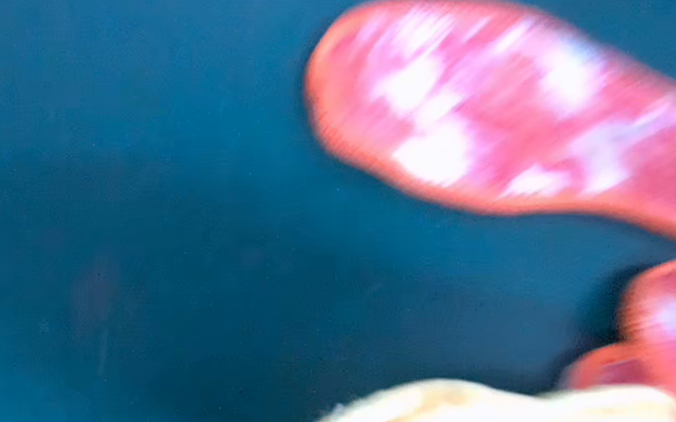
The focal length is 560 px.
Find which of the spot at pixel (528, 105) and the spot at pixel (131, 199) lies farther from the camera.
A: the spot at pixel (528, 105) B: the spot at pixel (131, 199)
A: the spot at pixel (528, 105)
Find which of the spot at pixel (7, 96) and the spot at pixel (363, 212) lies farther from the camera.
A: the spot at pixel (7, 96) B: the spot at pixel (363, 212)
B: the spot at pixel (363, 212)
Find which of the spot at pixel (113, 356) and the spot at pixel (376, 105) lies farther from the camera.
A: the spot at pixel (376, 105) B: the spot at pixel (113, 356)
A: the spot at pixel (376, 105)
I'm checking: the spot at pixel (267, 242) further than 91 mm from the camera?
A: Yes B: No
A: Yes
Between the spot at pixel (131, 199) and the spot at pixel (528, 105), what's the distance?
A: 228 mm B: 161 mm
B: 161 mm
